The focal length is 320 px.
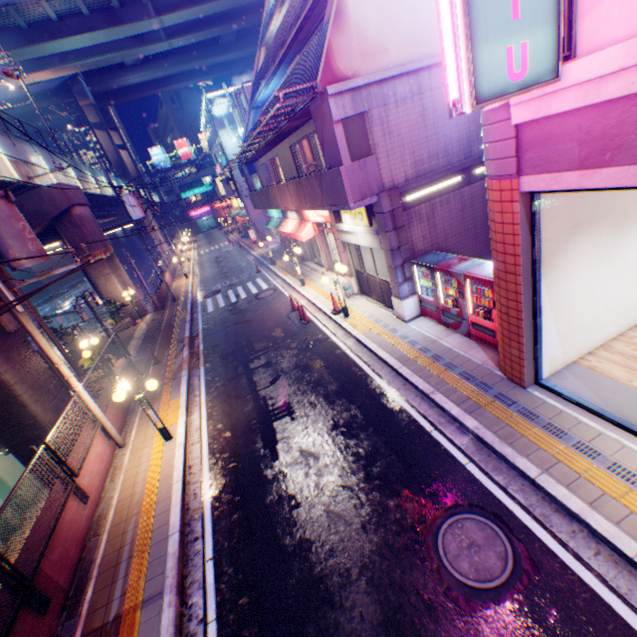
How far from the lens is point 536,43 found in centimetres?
362

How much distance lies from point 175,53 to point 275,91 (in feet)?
131

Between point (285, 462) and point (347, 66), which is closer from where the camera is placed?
point (285, 462)

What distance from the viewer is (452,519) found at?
5.41m

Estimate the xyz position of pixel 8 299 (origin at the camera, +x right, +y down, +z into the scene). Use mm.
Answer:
(-7373, -462, 7574)

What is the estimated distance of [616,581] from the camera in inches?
163

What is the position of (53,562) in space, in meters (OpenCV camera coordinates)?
(-4.99, 4.60, 5.99)

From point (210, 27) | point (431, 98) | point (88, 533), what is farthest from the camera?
point (210, 27)

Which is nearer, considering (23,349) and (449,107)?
(449,107)

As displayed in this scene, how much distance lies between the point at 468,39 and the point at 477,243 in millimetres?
8967

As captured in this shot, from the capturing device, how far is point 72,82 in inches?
1606

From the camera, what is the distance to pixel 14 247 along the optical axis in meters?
7.08

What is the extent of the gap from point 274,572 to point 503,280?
6875mm

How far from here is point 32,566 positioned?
5633mm

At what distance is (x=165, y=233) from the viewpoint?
37.3 metres

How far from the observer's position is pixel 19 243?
712cm

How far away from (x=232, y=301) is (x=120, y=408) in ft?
34.5

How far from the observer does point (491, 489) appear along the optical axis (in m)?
5.64

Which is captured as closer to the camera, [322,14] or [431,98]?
[431,98]

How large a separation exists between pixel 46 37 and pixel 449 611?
157 ft

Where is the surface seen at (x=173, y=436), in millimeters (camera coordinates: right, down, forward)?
(-4252, 3463, 9352)

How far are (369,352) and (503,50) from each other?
8.13 meters

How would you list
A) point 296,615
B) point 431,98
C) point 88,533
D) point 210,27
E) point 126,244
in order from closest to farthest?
1. point 296,615
2. point 88,533
3. point 431,98
4. point 210,27
5. point 126,244
